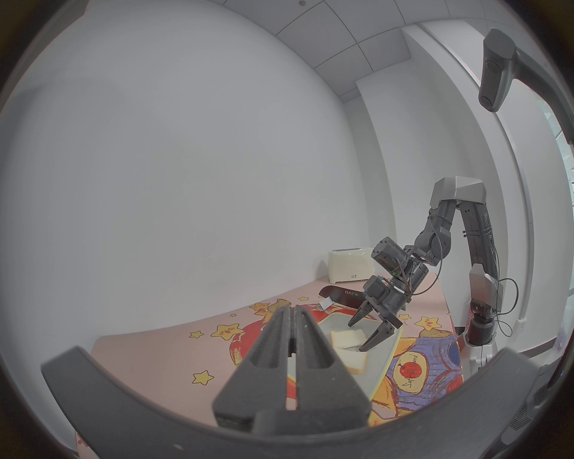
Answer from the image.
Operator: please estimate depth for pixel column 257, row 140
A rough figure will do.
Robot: ~64 cm
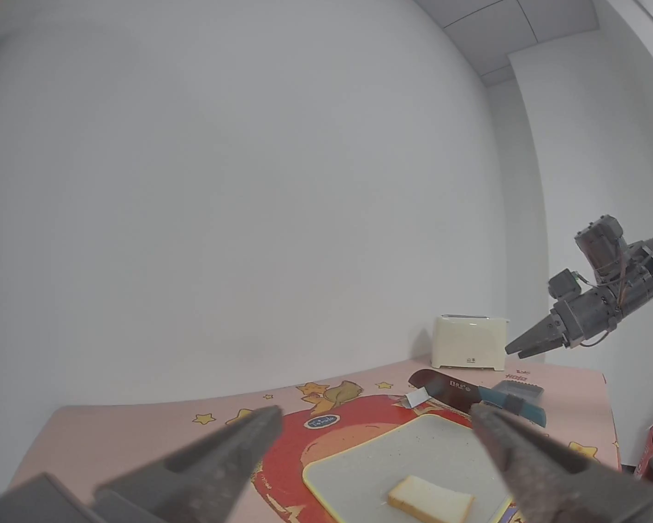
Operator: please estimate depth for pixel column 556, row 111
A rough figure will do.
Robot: ~104 cm
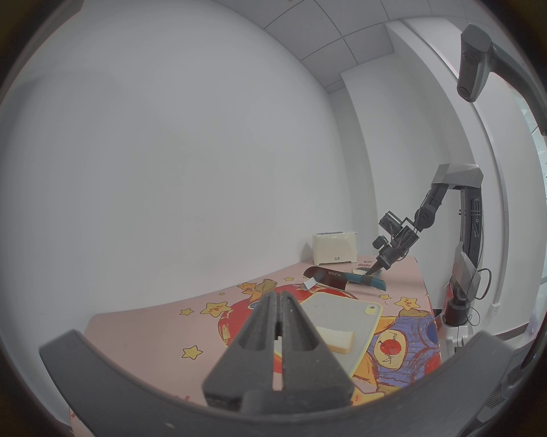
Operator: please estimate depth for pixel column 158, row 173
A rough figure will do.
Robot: ~38 cm
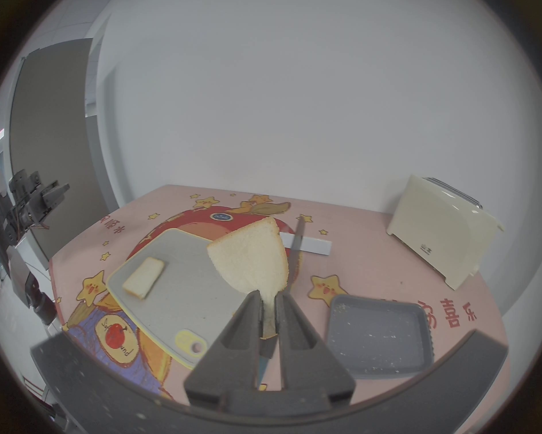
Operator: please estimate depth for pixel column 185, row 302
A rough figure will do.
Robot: ~15 cm
